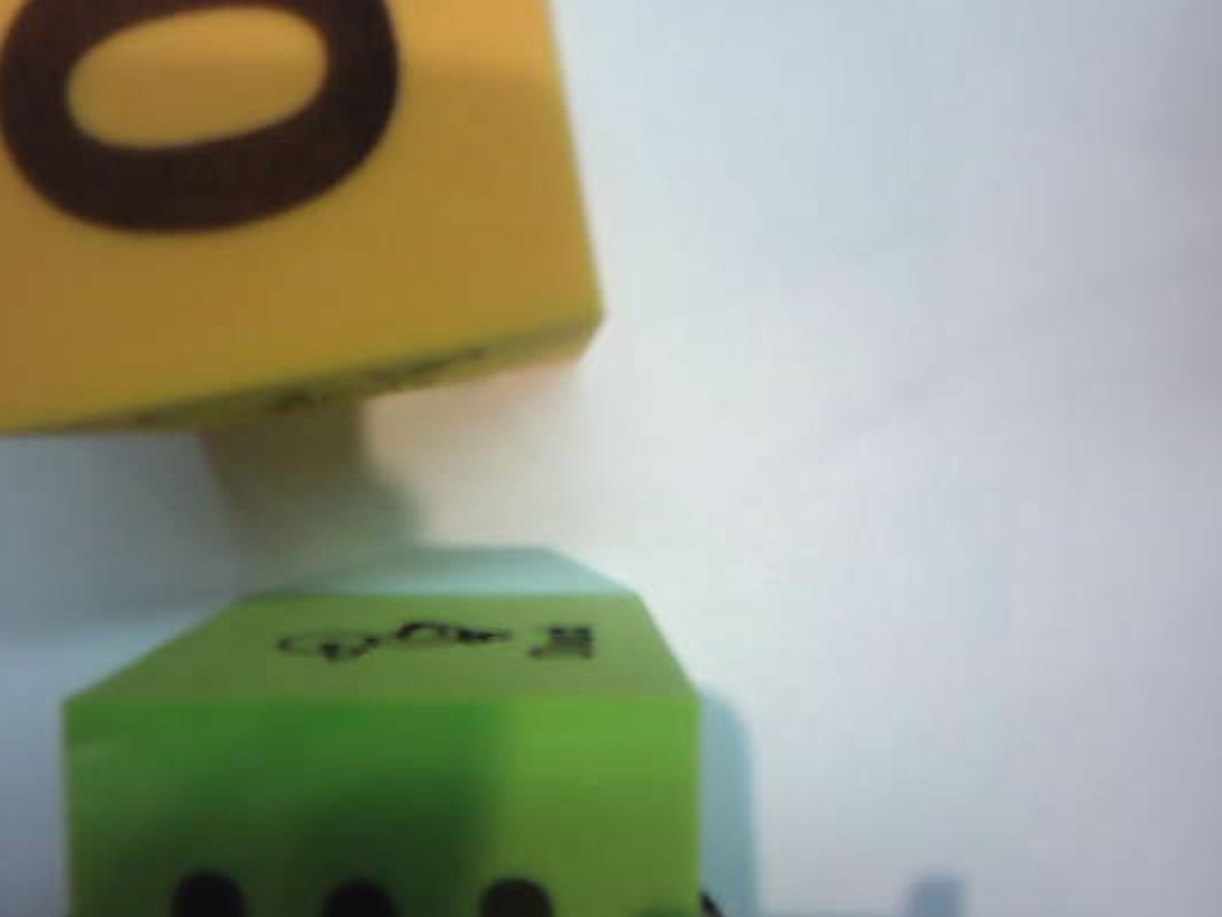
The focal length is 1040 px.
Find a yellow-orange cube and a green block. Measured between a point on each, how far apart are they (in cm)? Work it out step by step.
Yellow-orange cube: pixel (249, 175), depth ≈ 8.0 cm
Green block: pixel (432, 727), depth ≈ 8.0 cm
Offset across the image ≈ 4.5 cm
Depth offset = 8.0 - 8.0 = 0.0 cm
Straight-line distance = sqrt(offset across the image^2 + depth offset^2) = sqrt(4.5^2 + 0.0^2) = 4.5 cm
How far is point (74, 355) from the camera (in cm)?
8.2
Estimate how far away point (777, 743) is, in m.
0.132
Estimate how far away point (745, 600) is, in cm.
13.1
